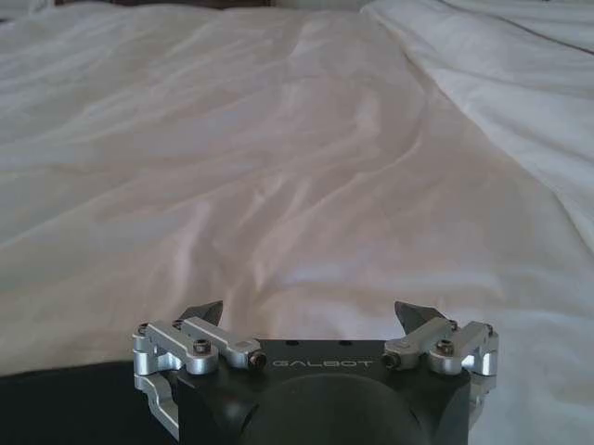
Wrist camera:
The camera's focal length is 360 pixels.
- camera proximity the spot at pixel column 111, row 235 vs the black cloth located at column 65, row 400: The black cloth located at column 65, row 400
- camera proximity the spot at pixel column 451, row 303 vs the spot at pixel column 60, row 102: The spot at pixel column 451, row 303
- camera proximity the spot at pixel column 377, row 272 vs the spot at pixel column 521, row 338: The spot at pixel column 521, row 338
- camera proximity the spot at pixel column 417, row 36 vs the spot at pixel column 248, row 62: The spot at pixel column 248, row 62
- the spot at pixel column 451, row 303 / the black cloth located at column 65, row 400 distance: 9.4 inches
- true distance the spot at pixel column 111, row 235 to the spot at pixel column 248, row 62: 19.9 inches
- the spot at pixel column 417, row 36 / the spot at pixel column 60, row 102 distance: 29.3 inches
